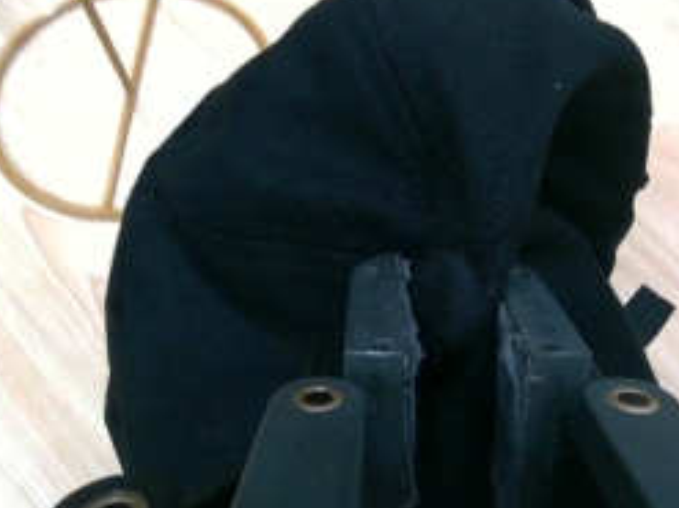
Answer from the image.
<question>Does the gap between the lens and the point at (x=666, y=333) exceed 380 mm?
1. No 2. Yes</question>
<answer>1</answer>
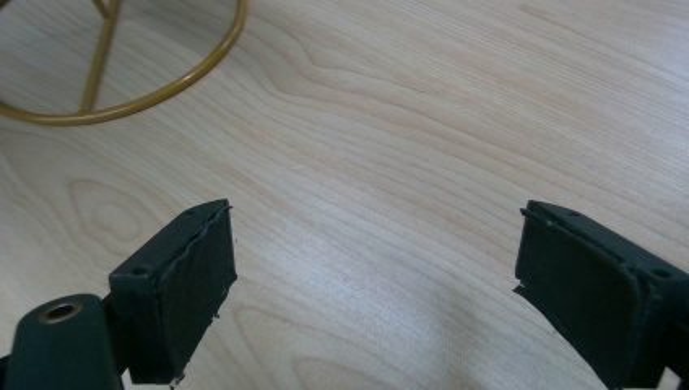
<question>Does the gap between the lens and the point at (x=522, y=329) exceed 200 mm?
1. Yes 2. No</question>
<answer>2</answer>
